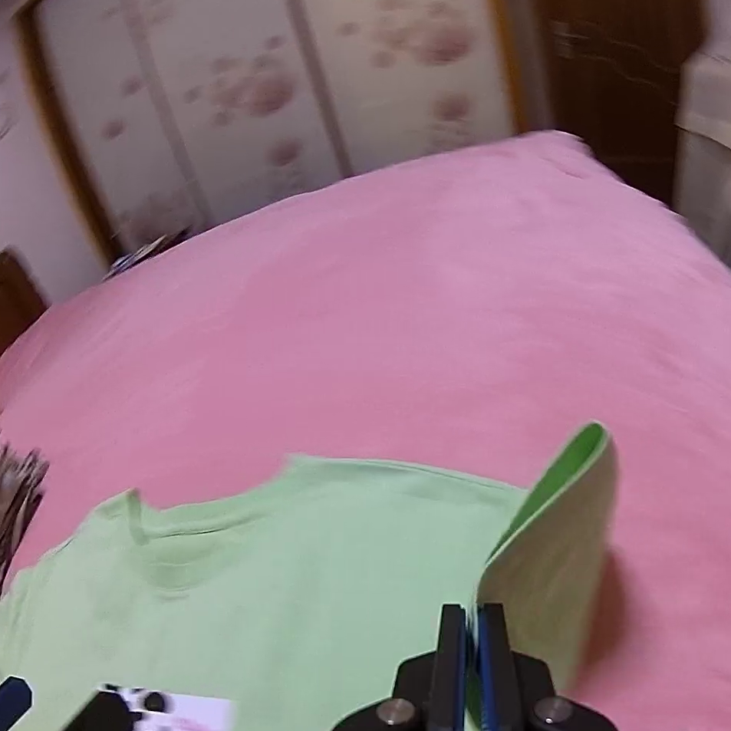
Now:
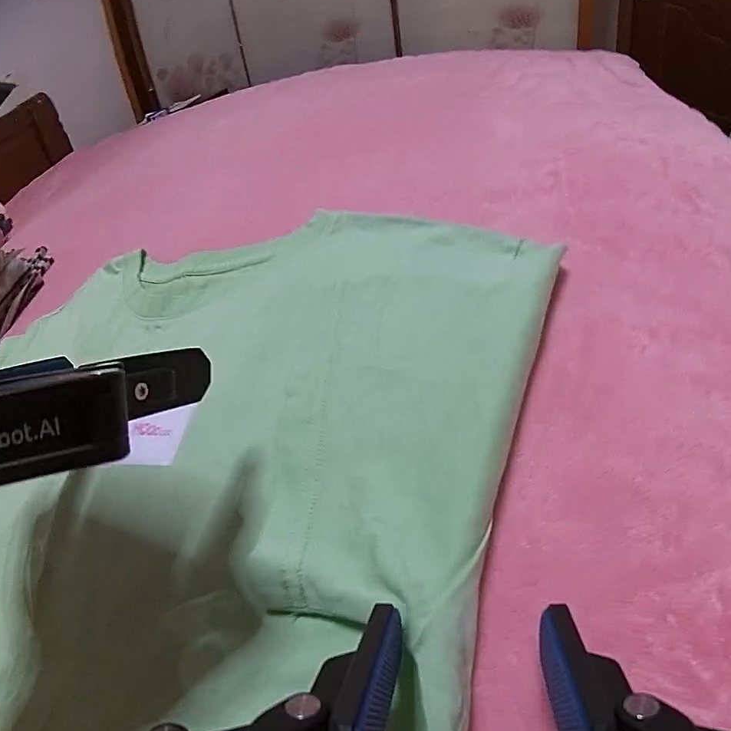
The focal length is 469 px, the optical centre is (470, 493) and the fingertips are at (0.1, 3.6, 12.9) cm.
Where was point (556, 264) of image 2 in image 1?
[540, 511]
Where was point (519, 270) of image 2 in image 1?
[506, 524]
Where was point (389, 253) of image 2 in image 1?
[374, 514]
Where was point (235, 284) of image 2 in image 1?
[235, 552]
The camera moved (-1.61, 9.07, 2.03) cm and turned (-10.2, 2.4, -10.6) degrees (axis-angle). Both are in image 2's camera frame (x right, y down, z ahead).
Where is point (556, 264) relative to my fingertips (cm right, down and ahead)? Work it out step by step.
In image 1: (540, 511)
Lens distortion: too large to triangulate
Estimated depth ≈ 21.6 cm
Right of the camera ≈ 4.4 cm
Down from the camera ≈ -11.7 cm
From the fingertips = (right, down, depth) - fingertips = (4.4, -11.7, 21.6) - (0.1, 3.6, 12.9) = (4.3, -15.3, 8.7) cm
Between the fingers? no
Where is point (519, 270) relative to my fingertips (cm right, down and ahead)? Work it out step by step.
In image 1: (506, 524)
Lens distortion: too large to triangulate
Estimated depth ≈ 21.5 cm
Right of the camera ≈ 2.5 cm
Down from the camera ≈ -11.2 cm
From the fingertips = (right, down, depth) - fingertips = (2.5, -11.2, 21.5) - (0.1, 3.6, 12.9) = (2.4, -14.8, 8.6) cm
Between the fingers? no
